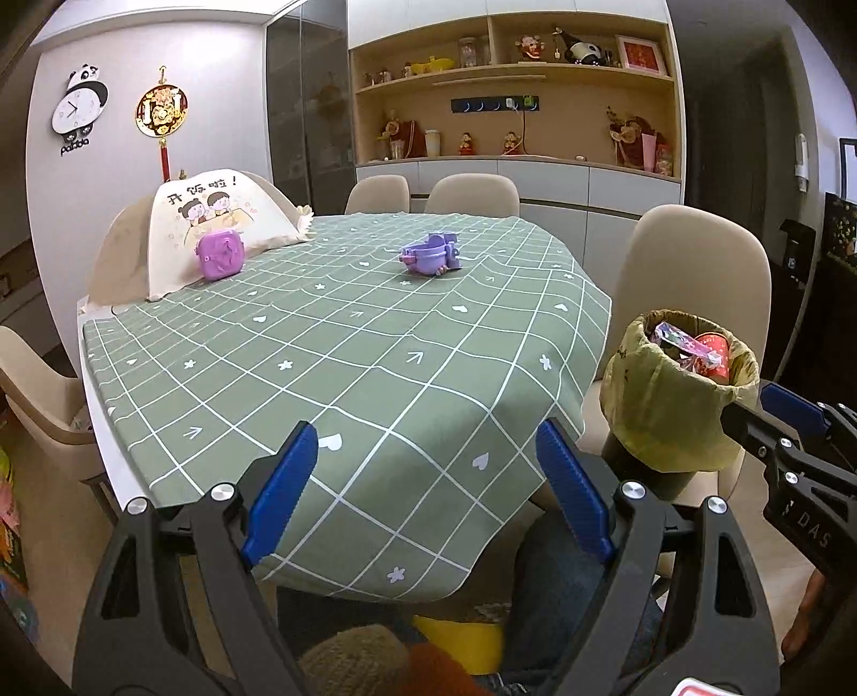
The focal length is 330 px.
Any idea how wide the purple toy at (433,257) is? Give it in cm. 7.7 cm.
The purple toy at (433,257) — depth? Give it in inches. 15.8 in.
